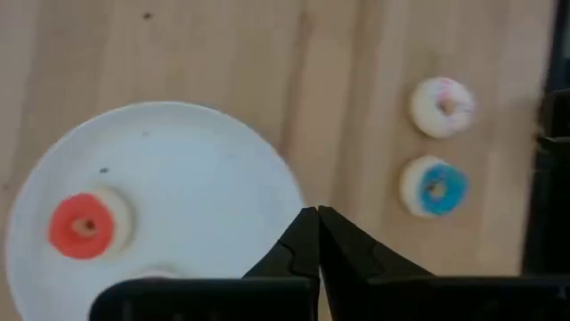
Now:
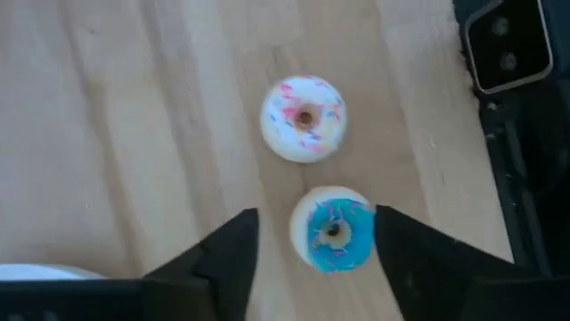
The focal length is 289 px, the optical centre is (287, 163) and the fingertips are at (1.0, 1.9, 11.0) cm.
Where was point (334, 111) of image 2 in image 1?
[467, 110]
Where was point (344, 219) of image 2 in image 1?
[444, 182]
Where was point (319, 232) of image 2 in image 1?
[426, 184]
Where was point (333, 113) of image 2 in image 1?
[466, 111]
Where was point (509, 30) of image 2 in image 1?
out of view
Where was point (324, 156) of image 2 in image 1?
[447, 136]
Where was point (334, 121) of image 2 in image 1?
[464, 117]
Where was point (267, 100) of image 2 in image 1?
[427, 85]
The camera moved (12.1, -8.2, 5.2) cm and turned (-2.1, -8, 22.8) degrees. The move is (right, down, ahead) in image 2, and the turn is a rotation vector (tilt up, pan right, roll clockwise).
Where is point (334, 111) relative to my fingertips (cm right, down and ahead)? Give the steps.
Same point in image 1: (467, 110)
Lens distortion: small
With the camera's turn undone = (467, 110) rotated by (2.1, 8, -22.8) degrees = (488, 12)
Shift in x = 488 - 334 = 154 px
Pixels from centre = 488 - 287 = 201 px
Depth = (focal length · move right - pixels from centre · move ahead) / shift = (289 · 12.1 - 201 · 5.2) / 154 = (3496.9 - 1045.2) / 154 = 2451.7 / 154 = 15.9 cm
Right of the camera = (x - centre x) · depth / focal length = (334 - 287) · 15.9 / 289 = 2.6 cm
Down from the camera = (y - centre y) · depth / focal length = (111 - 163) · 15.9 / 289 = -2.9 cm
From the fingertips = (right, down, depth) - fingertips = (2.6, -2.9, 15.9) - (1.0, 1.9, 11.0) = (1.6, -4.8, 4.9) cm
Between the fingers? no
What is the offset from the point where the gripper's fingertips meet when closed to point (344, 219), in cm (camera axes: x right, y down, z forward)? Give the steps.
Same point in image 1: (444, 182)
Lens distortion: small
With the camera's turn undone = (444, 182) rotated by (2.1, 8, -22.8) degrees = (493, 96)
Shift in x = 493 - 344 = 149 px
Pixels from centre = 493 - 287 = 206 px
Depth = (focal length · move right - pixels from centre · move ahead) / shift = (289 · 12.1 - 206 · 5.2) / 149 = (3496.9 - 1071.2) / 149 = 2425.7 / 149 = 16.3 cm
Right of the camera = (x - centre x) · depth / focal length = (344 - 287) · 16.3 / 289 = 3.2 cm
Down from the camera = (y - centre y) · depth / focal length = (219 - 163) · 16.3 / 289 = 3.2 cm
From the fingertips = (right, down, depth) - fingertips = (3.2, 3.2, 16.3) - (1.0, 1.9, 11.0) = (2.2, 1.3, 5.3) cm
Between the fingers? no
